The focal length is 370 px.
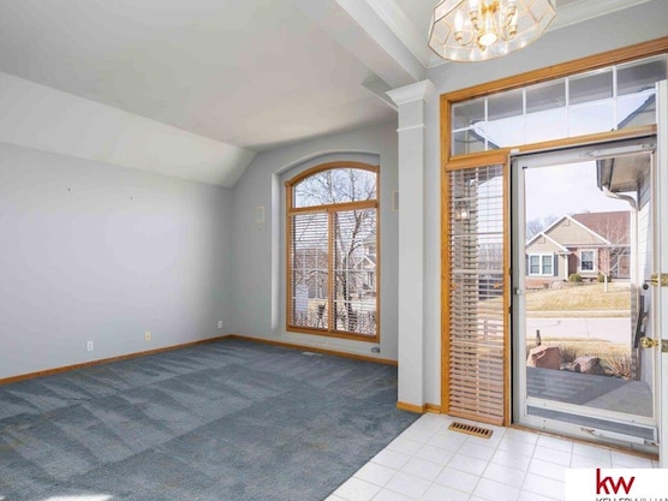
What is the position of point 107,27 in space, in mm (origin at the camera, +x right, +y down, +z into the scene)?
(-1772, -1745, 2881)

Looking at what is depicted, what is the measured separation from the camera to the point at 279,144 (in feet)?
19.4

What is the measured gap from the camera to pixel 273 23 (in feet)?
9.37

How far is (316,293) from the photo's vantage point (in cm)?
581

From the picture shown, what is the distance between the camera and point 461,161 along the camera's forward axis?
3216 mm

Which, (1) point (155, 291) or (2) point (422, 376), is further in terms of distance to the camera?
(1) point (155, 291)

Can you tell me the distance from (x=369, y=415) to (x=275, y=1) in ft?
10.9

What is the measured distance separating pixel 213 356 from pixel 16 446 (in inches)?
106

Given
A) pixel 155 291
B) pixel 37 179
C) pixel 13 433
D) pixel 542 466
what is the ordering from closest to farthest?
pixel 542 466 < pixel 13 433 < pixel 37 179 < pixel 155 291

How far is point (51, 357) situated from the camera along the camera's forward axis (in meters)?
4.41

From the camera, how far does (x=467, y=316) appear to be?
3196mm

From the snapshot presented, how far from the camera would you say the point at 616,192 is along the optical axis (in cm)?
277

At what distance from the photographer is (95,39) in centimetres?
302

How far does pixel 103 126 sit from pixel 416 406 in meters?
4.74

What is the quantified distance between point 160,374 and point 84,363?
1132 mm

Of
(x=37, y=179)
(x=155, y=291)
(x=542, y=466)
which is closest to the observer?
(x=542, y=466)

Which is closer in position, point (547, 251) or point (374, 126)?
point (547, 251)

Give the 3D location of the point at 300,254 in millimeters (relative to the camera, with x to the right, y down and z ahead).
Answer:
(-540, 59, 6019)

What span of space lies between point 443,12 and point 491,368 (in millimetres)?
2605

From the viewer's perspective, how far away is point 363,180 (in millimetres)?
5410

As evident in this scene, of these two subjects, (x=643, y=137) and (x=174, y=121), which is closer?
(x=643, y=137)

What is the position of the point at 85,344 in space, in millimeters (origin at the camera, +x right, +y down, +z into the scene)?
(-3191, 1204, 4731)

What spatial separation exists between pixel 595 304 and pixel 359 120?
335 centimetres
